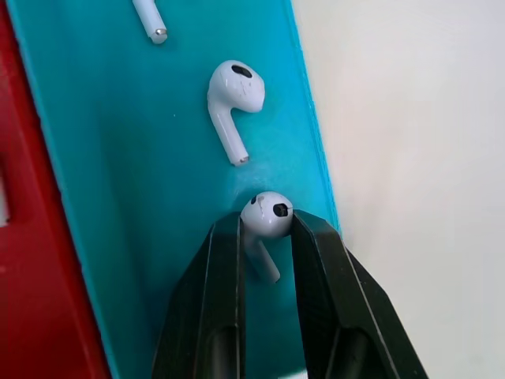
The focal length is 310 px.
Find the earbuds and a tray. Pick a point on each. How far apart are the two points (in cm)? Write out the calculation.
Earbuds: at (234, 98), depth ≈ 9.8 cm
Tray: at (143, 181), depth ≈ 10.5 cm
Offset in the image plane ≈ 4.1 cm
Depth offset = 10.5 - 9.8 = 0.7 cm
Distance = √(offset in the image plane² + depth offset²) = √(4.1² + 0.7²) = 4.2 cm
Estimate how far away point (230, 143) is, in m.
0.104
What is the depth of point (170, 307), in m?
0.061
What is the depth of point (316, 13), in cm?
12.1
